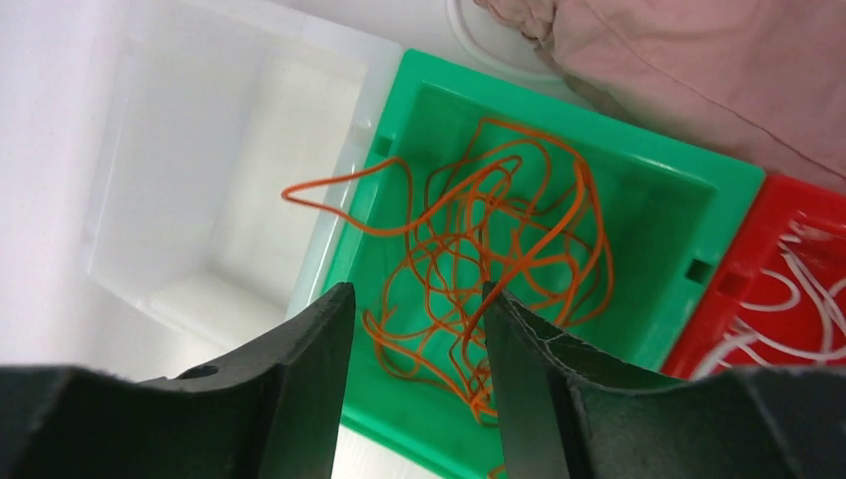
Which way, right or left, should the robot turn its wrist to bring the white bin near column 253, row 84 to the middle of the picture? left
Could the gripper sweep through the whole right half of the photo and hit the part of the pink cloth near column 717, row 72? yes
